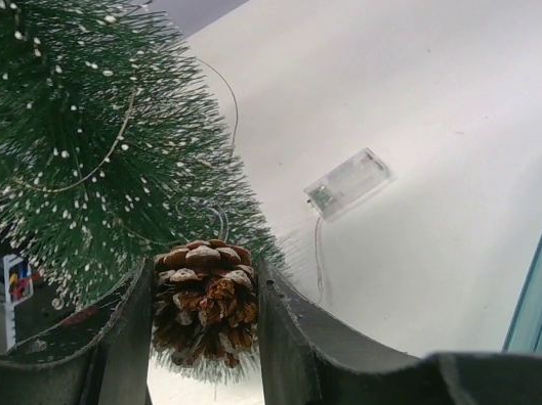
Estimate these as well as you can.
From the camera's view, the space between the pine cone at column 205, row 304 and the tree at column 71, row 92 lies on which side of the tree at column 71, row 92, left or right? right
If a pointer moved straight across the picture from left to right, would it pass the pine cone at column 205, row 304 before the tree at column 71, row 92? no
